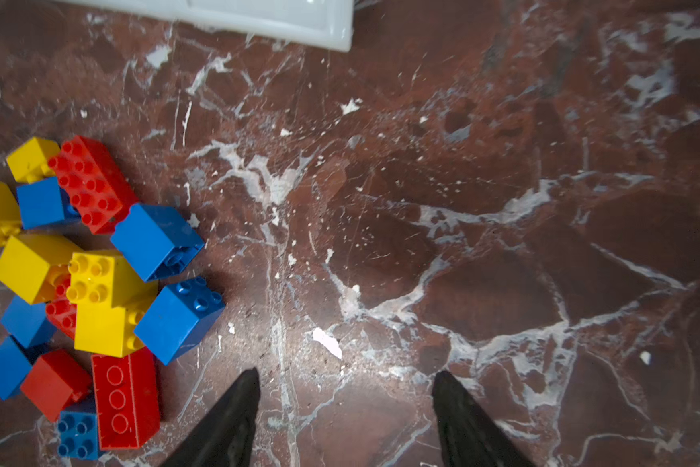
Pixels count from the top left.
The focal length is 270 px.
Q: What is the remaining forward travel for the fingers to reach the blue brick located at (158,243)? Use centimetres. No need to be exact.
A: Roughly 10 cm ahead of the tips.
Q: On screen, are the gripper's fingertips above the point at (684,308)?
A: No.
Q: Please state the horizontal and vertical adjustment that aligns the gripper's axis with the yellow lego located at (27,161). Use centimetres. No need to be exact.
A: The gripper should go 24 cm to the left and 4 cm up.
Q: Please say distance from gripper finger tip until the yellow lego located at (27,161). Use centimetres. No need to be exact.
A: My estimate: 29 cm.
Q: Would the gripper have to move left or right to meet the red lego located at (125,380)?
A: That's left.
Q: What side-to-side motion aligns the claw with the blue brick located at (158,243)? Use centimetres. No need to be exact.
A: About 12 cm to the left.
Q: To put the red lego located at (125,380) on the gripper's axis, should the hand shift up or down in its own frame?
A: For pointing at the red lego located at (125,380), the required vertical shift in gripper coordinates is down.
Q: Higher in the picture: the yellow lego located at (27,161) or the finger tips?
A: The yellow lego located at (27,161) is higher in the picture.
